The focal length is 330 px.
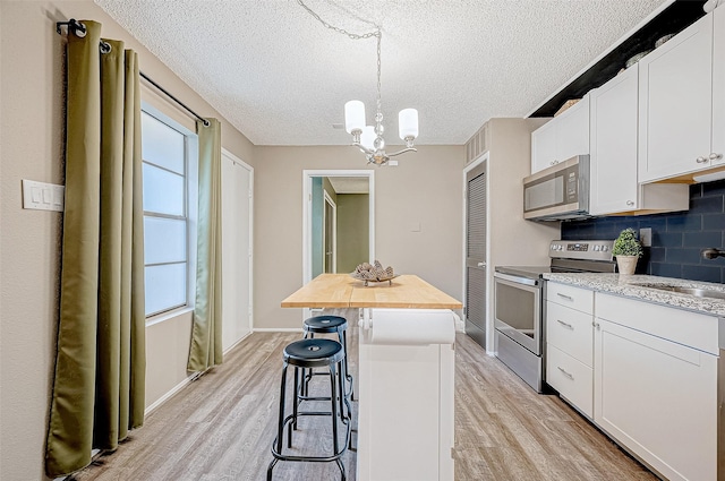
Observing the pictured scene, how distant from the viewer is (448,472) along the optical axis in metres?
1.46

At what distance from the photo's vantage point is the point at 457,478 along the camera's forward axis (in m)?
1.60

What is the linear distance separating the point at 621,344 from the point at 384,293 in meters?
1.33

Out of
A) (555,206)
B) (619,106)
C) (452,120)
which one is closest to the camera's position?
(619,106)

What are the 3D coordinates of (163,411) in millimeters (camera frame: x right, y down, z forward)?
(-1348, 1160, 2219)

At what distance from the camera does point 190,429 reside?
200cm

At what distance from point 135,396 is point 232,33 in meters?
2.22

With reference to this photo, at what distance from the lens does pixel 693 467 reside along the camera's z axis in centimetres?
134

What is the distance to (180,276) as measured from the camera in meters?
2.76

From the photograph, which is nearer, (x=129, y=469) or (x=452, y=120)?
(x=129, y=469)

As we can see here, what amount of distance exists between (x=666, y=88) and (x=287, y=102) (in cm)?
266

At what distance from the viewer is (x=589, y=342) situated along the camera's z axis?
2.02 metres

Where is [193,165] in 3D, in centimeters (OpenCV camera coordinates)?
(-145, -64, 281)

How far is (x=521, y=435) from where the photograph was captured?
195 centimetres

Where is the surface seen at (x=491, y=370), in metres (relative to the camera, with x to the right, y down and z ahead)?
(1.16, 1.17, 2.95)

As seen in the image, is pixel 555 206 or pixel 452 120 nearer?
pixel 555 206

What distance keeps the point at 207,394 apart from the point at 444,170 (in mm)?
3500

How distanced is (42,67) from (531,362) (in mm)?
3474

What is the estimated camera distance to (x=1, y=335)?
1309mm

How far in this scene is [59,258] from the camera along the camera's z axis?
155 cm

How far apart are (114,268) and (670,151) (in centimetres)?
301

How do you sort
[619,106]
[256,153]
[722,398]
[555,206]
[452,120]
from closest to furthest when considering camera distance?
[722,398], [619,106], [555,206], [452,120], [256,153]

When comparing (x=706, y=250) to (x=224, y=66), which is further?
(x=224, y=66)
